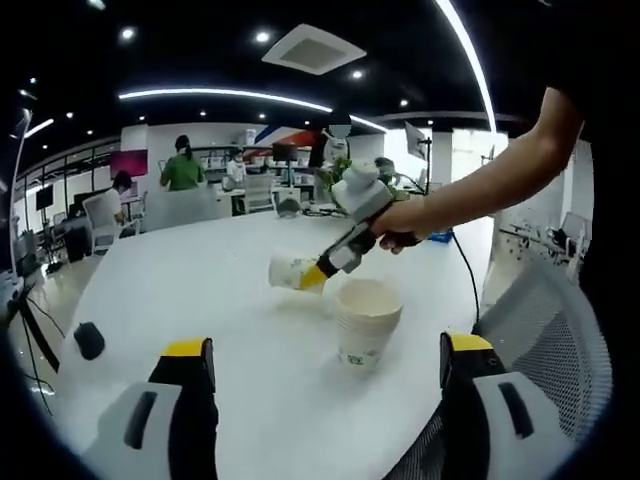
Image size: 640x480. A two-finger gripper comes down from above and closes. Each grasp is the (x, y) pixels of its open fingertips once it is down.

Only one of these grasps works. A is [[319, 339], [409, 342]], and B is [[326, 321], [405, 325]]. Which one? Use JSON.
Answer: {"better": "B", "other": "slips"}

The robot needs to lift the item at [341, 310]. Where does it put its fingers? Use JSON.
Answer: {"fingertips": [[328, 314], [403, 324]]}

